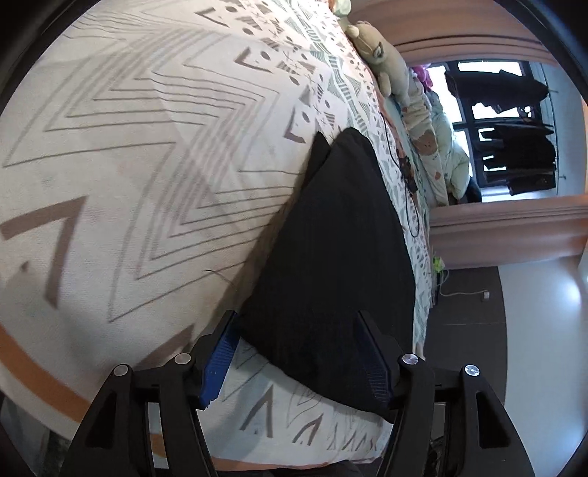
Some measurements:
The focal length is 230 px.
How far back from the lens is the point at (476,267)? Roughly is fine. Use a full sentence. The point at (476,267) has a depth from the camera of 67 inches.
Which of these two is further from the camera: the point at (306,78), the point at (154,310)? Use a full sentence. Of the point at (306,78) and the point at (154,310), the camera is farther from the point at (306,78).
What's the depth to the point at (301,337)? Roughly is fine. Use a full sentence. In camera coordinates, the point at (301,337) has a depth of 6 inches.
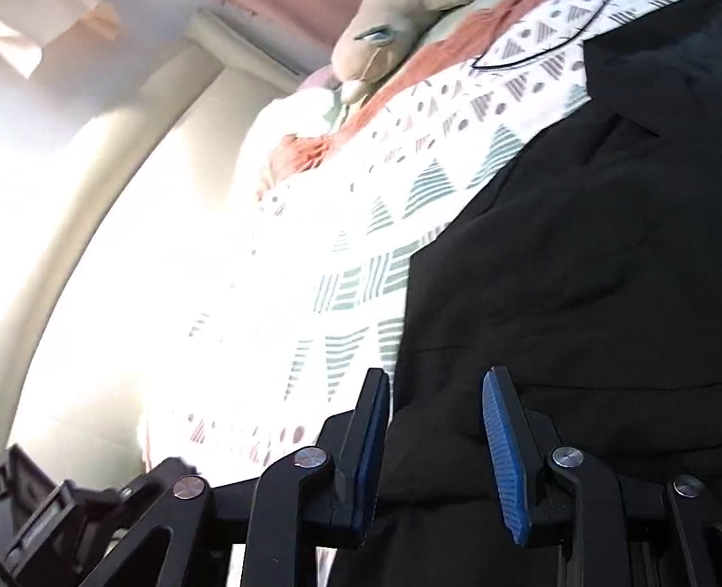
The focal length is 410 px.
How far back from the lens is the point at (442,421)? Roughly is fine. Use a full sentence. The point at (442,421) has a depth from the camera of 8 inches.
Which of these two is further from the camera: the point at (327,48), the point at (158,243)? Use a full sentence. Of the point at (327,48) and the point at (158,243), the camera is farther from the point at (327,48).
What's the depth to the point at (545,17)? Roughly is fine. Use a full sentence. In camera coordinates, the point at (545,17) has a depth of 14 inches.
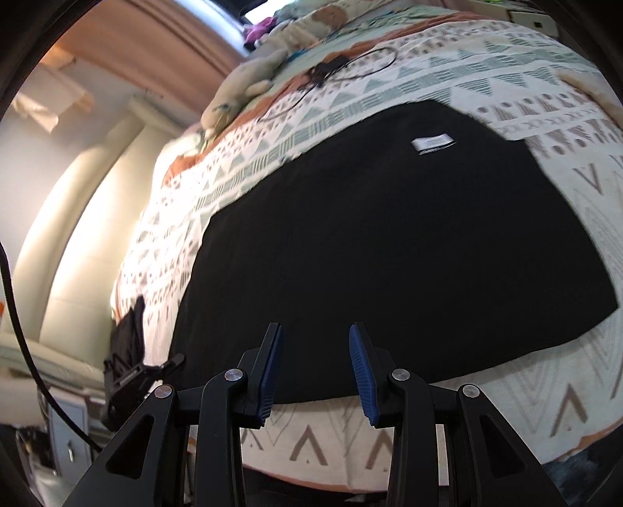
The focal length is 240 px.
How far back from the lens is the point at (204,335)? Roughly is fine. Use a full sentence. The point at (204,335) has a depth from the camera of 12 inches.
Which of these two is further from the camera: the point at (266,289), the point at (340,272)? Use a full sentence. Of the point at (266,289) and the point at (340,272), the camera is farther from the point at (266,289).
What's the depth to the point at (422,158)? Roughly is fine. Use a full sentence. In camera coordinates, the point at (422,158) has a depth of 9 inches.
